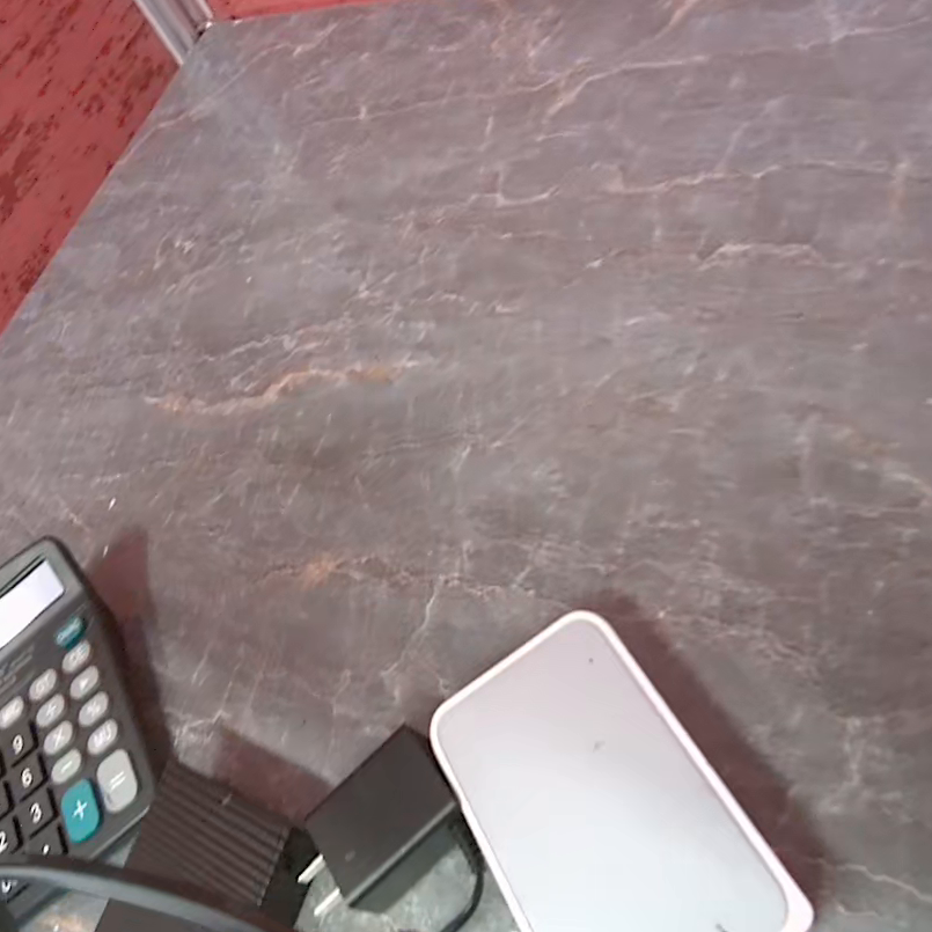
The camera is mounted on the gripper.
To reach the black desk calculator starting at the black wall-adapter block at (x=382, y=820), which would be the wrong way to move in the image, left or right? right
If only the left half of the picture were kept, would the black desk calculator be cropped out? no
